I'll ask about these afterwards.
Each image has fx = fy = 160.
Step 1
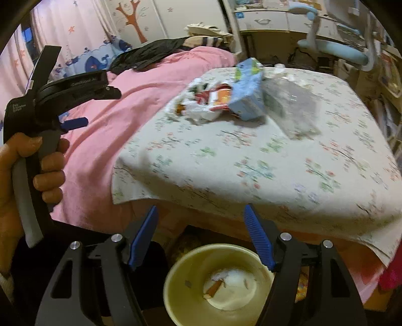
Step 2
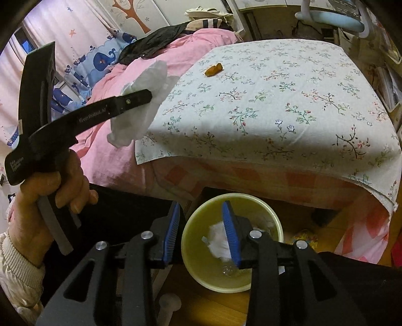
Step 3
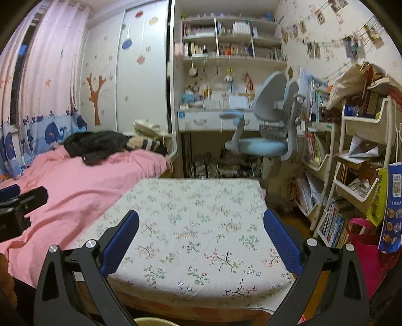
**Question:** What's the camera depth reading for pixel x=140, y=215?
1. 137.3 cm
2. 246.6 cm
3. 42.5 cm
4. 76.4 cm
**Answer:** 3

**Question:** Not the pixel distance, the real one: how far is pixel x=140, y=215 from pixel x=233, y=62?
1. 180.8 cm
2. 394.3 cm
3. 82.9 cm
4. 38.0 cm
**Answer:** 1

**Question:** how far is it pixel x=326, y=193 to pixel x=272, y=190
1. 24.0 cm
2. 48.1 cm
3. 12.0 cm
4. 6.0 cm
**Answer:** 2

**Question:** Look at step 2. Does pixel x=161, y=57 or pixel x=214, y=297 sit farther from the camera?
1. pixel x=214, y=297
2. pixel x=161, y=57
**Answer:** 2

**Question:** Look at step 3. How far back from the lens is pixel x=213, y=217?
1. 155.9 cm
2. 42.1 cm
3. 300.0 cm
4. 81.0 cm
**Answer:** 2

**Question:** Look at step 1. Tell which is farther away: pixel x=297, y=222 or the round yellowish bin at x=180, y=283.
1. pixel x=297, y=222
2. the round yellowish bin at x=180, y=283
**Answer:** 2

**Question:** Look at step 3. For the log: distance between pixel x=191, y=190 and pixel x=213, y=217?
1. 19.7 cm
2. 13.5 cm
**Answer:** 1

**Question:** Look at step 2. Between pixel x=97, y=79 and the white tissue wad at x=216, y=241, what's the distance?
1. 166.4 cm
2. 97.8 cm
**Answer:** 1

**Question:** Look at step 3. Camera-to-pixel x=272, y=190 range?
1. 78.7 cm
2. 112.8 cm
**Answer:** 2

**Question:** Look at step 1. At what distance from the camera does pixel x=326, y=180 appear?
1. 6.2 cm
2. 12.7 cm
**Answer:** 2

